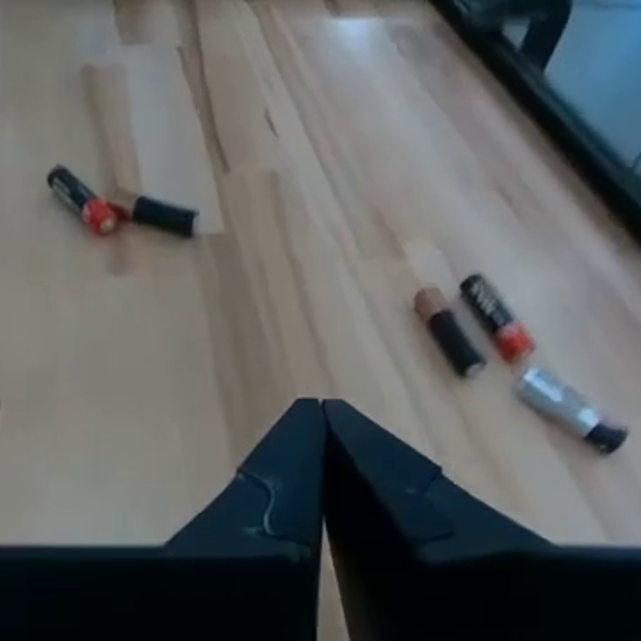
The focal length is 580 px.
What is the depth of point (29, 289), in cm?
27.5
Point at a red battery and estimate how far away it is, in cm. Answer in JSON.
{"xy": [513, 340], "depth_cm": 27.7}
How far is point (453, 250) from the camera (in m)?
0.33
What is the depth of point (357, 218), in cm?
33.7
